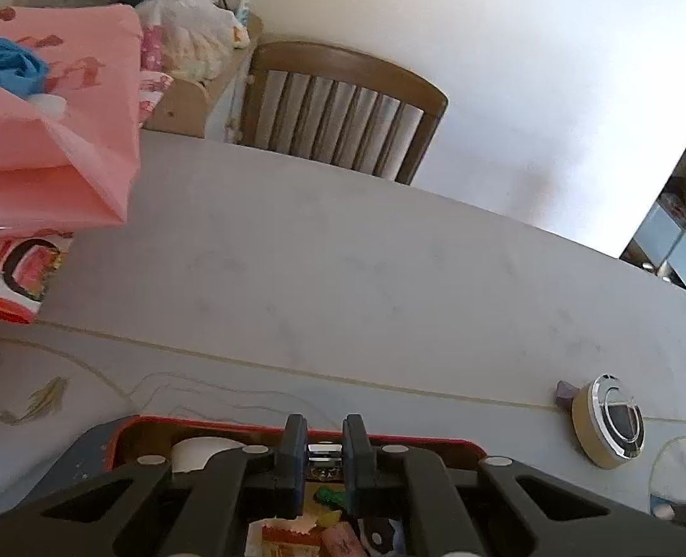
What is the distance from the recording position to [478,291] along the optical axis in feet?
1.462

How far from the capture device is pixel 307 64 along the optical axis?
97.4 cm

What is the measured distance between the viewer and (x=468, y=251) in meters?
0.498

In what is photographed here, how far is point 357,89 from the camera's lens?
3.444 ft

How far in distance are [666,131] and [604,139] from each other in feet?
0.793

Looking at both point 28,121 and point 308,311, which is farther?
point 308,311

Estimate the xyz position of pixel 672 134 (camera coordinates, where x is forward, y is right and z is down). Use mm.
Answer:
(1157, 1021, -465)

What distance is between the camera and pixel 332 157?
1.147 meters

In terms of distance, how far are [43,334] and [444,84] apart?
42.65 inches

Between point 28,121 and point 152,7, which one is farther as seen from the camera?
point 152,7

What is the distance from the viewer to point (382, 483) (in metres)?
0.093

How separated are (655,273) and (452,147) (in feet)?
6.882

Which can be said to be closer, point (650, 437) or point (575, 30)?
point (650, 437)

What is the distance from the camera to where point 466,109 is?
114.0 cm

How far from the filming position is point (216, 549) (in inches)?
2.37

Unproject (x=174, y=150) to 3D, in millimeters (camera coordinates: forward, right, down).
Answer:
(488, -185, -144)

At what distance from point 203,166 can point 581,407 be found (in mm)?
425

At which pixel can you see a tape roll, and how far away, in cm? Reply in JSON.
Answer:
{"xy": [612, 422], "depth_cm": 31.6}

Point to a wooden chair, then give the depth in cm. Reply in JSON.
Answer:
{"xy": [341, 107], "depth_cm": 107.3}
